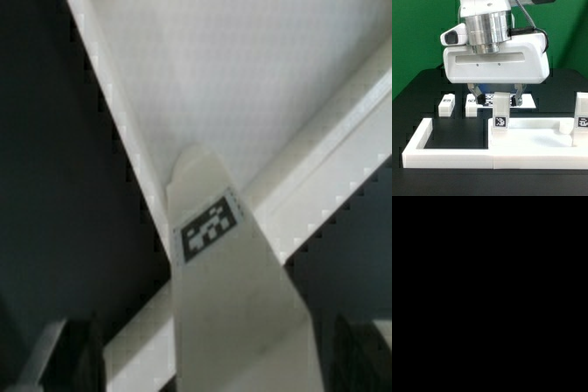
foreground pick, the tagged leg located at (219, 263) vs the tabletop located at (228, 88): tagged leg
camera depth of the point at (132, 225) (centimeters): 18.7
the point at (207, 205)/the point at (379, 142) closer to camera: point at (207, 205)
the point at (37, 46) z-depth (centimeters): 16.3
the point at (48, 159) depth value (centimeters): 17.4
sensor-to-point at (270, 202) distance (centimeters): 16.8
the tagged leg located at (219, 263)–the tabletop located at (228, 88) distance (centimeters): 10.5
